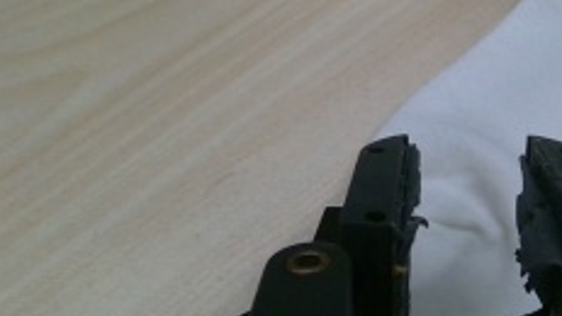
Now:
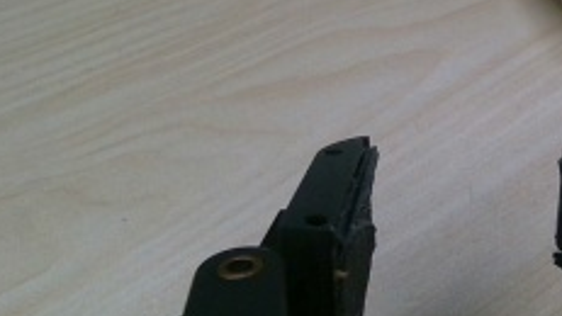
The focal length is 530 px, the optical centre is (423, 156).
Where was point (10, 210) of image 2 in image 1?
out of view
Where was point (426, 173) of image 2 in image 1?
[36, 211]
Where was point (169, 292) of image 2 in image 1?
out of view
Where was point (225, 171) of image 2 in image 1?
out of view
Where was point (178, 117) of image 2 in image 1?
out of view
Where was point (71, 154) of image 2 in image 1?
out of view
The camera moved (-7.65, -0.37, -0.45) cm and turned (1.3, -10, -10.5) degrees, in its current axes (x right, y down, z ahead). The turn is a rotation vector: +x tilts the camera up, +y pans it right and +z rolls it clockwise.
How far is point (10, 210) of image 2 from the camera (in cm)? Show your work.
In image 1: out of view, so can't triangulate
Estimated depth: about 14.6 cm
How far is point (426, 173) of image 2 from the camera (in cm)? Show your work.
In image 1: (36, 211)
Lens distortion: small
Corrected for the turn = (36, 211) rotated by (-1.3, 10, 10.5) degrees = (158, 160)
Parallax in x = 158 - 426 = -268 px
Pixels from centre = 158 - 423 = -265 px
Depth = (focal length * move right - pixels from centre * move ahead) / parallax = (530 * (-7.65) - (-265) * (-0.45)) / (-268) = (-4054.5 - 119.25) / (-268) = -4173.75 / (-268) = 15.6 cm
